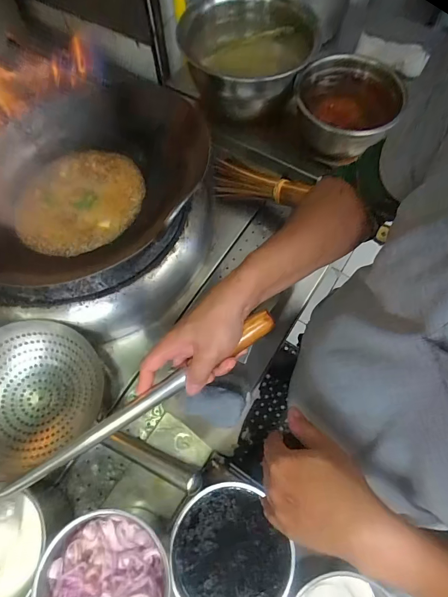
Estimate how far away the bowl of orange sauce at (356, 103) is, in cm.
71.4
